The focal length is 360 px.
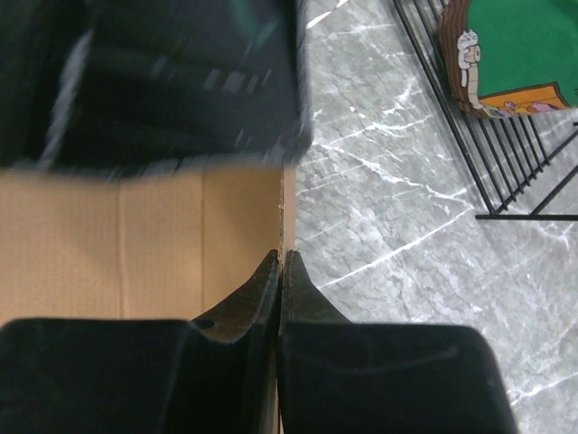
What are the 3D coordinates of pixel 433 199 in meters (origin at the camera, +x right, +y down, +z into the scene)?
(0.125, -0.014, 0.321)

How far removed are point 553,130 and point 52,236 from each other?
48.1 cm

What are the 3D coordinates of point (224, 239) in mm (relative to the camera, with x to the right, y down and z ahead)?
(-48, 16, 242)

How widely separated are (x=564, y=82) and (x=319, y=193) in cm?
18.3

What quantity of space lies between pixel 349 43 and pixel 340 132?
72mm

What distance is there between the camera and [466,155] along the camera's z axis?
32.8 centimetres

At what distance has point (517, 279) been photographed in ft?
1.22

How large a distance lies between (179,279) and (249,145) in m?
0.17

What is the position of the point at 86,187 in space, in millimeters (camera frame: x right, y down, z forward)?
(-127, -17, 214)

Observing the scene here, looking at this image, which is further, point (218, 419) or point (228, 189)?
point (228, 189)

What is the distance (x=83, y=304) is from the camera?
21.4 centimetres

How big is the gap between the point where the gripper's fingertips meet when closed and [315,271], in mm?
127

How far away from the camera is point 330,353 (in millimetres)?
32

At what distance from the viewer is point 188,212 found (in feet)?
0.78

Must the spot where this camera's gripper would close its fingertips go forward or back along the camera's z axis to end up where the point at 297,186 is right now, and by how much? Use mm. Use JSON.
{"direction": "forward", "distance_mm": 115}

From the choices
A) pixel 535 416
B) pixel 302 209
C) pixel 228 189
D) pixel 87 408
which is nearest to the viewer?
pixel 87 408

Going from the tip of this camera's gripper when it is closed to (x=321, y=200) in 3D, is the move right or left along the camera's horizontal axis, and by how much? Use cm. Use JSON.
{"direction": "right", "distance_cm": 2.5}

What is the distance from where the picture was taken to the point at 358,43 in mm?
284

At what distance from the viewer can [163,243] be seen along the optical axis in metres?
0.23

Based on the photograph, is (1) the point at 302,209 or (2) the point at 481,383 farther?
(1) the point at 302,209

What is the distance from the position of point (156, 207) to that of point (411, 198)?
0.21m

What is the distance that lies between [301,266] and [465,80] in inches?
9.72

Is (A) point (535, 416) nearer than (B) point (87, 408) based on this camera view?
No

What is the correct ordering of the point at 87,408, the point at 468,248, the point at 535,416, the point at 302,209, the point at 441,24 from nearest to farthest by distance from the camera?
the point at 87,408
the point at 302,209
the point at 441,24
the point at 468,248
the point at 535,416

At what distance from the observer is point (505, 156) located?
1.178 ft

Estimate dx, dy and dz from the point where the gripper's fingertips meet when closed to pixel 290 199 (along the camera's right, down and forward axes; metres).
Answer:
(0.003, -0.025, 0.007)

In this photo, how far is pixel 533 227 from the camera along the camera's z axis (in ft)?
1.25
